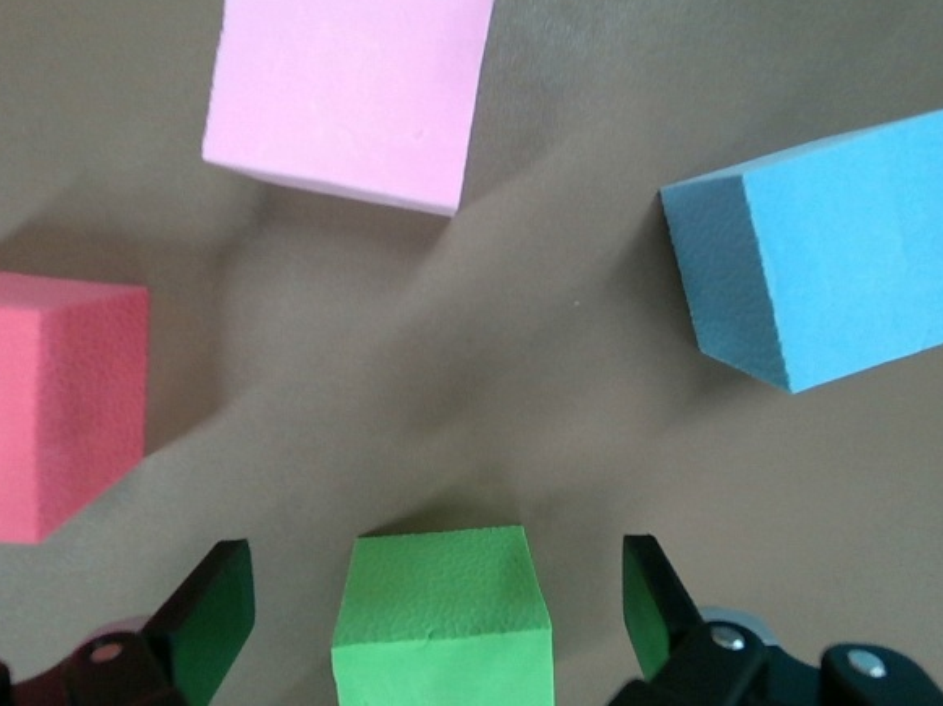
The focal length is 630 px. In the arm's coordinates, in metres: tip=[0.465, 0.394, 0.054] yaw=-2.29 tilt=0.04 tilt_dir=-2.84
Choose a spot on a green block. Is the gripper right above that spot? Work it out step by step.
Green block: pixel (440, 617)
Spot straight below the gripper: (441, 466)
Error right in the picture: about 0.000 m
Error up in the picture: about -0.025 m
Picture right, in the arm's axes = (cos(yaw), sin(yaw)) = (cos(-2.29), sin(-2.29)) = (-0.659, -0.752)
Picture up, in the arm's axes = (-sin(yaw), cos(yaw)) = (0.752, -0.659)
Move = error right * picture right + error up * picture up = 0.000 * (-0.659, -0.752) + (-0.025) * (0.752, -0.659) = (-0.019, 0.016) m
New position = tip + move = (0.465, 0.394) + (-0.019, 0.016) = (0.446, 0.410) m
Distance to move = sqrt((-0.019)^2 + 0.016^2) = 0.025 m
Lined up (within 0.02 m)? 0.025 >= 0.02, so no
